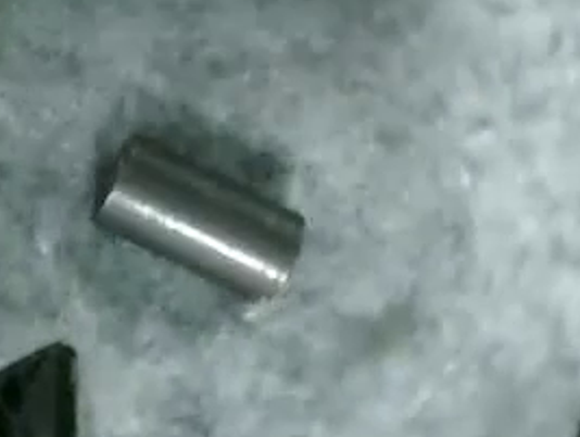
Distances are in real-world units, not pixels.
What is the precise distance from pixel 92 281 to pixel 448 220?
0.07 m

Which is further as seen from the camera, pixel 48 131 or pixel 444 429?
pixel 444 429

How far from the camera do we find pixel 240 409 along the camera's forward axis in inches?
7.00

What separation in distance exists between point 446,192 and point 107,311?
0.07 meters

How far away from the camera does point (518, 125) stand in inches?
7.61

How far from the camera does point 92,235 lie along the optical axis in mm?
168

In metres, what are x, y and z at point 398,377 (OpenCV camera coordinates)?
(0.020, 0.029, 0.188)

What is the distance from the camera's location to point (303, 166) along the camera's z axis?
180 mm

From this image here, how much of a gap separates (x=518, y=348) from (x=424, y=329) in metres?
0.02

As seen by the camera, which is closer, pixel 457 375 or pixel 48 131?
pixel 48 131

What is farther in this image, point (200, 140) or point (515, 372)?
point (515, 372)

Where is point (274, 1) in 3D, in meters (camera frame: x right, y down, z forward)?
(-0.003, -0.039, 0.177)

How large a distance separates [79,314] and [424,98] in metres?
0.07

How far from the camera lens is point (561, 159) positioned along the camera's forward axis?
197 mm

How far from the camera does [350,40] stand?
182 mm

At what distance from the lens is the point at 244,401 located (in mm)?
178

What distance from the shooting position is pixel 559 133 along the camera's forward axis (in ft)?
0.64

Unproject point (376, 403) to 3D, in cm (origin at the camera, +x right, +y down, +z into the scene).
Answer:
(1.6, 3.4, 18.6)

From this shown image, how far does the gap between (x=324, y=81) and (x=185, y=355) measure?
5.6cm

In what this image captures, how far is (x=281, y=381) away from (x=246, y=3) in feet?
0.23

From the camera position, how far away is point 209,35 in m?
0.17
